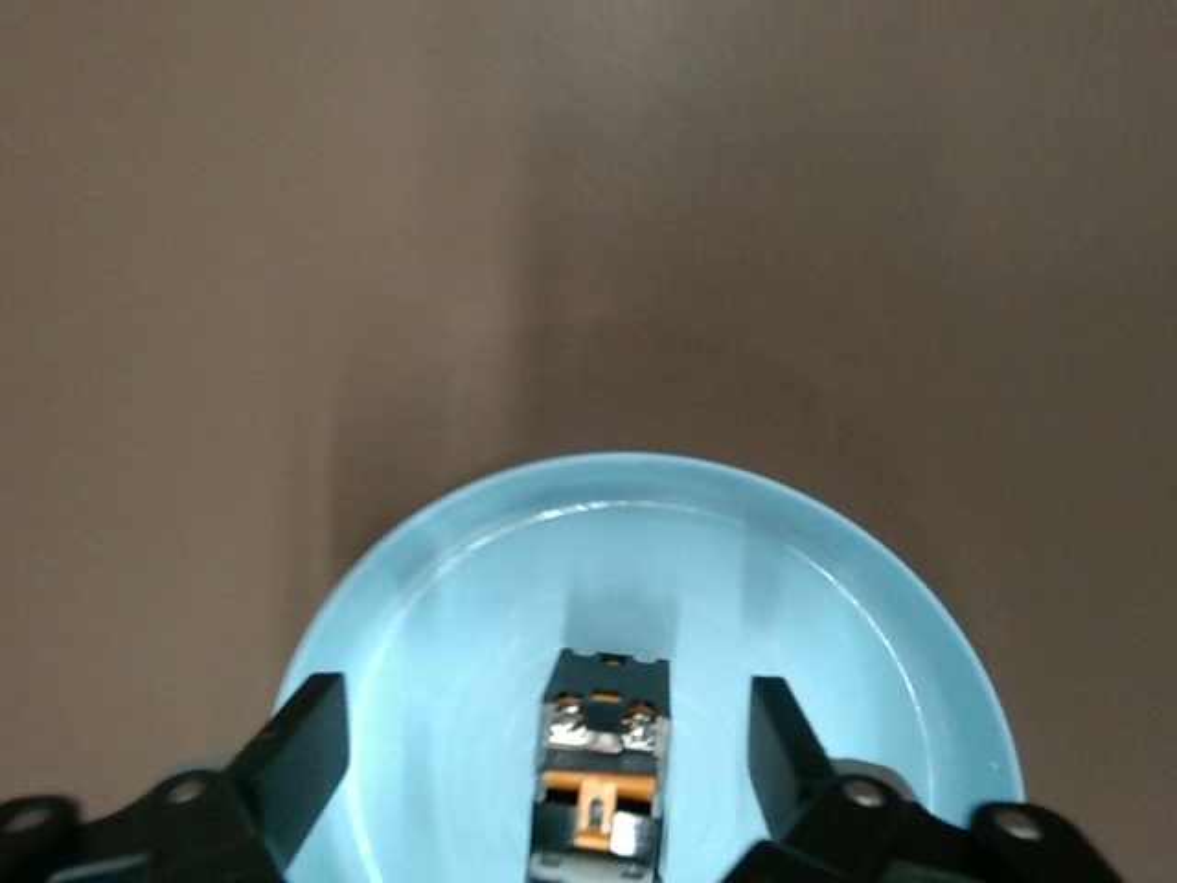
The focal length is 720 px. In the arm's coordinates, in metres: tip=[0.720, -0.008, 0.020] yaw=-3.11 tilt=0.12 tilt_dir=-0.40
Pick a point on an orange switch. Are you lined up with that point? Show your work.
Orange switch: pixel (598, 773)
Spot straight below the gripper: (549, 719)
Offset right in the image ≈ 0.013 m
Offset up in the image ≈ -0.007 m
Image right, in the arm's axes = (cos(yaw), sin(yaw)) = (cos(-3.11), sin(-3.11)) = (-1.000, -0.032)
Image up, in the arm's axes = (-sin(yaw), cos(yaw)) = (0.032, -1.000)
Move = offset right × image right + offset up × image up = 0.013 × (-1.000, -0.032) + (-0.007) × (0.032, -1.000) = (-0.013, 0.007) m
Target = tip + move = (0.720, -0.008) + (-0.013, 0.007) = (0.707, -0.001) m
Length of the move = √((-0.013)² + 0.007²) = 0.015 m
Lined up (within 0.02 m)? 0.015 < 0.02, so yes
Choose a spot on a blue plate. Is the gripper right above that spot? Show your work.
Blue plate: pixel (442, 607)
Spot straight below the gripper: (549, 719)
Offset right in the image ≈ -0.032 m
Offset up in the image ≈ 0.020 m
Image right, in the arm's axes = (cos(yaw), sin(yaw)) = (cos(-3.11), sin(-3.11)) = (-1.000, -0.032)
Image up, in the arm's axes = (-sin(yaw), cos(yaw)) = (0.032, -1.000)
Move = offset right × image right + offset up × image up = -0.032 × (-1.000, -0.032) + 0.020 × (0.032, -1.000) = (0.033, -0.019) m
Target = tip + move = (0.720, -0.008) + (0.033, -0.019) = (0.753, -0.027) m
Length of the move = √(0.033² + (-0.019)²) = 0.038 m
Lined up (within 0.02 m)? 0.038 ≥ 0.02, so no
